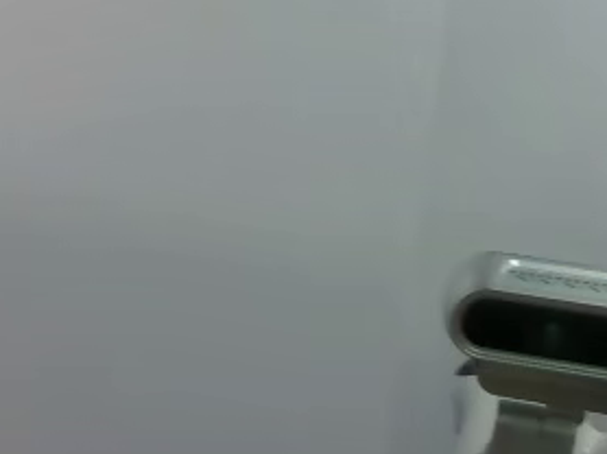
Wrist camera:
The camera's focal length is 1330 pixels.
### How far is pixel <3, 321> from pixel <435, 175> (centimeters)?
~70.0 centimeters

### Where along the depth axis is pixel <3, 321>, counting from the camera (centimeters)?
Somewhere near 86.2 centimeters.

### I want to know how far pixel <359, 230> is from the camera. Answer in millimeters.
Depth: 855 millimeters.

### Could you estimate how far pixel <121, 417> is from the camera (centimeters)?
Approximately 85.0 centimeters.

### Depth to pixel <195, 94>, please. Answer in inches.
Roughly 34.3 inches from the viewpoint.

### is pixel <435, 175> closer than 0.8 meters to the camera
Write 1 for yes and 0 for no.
0

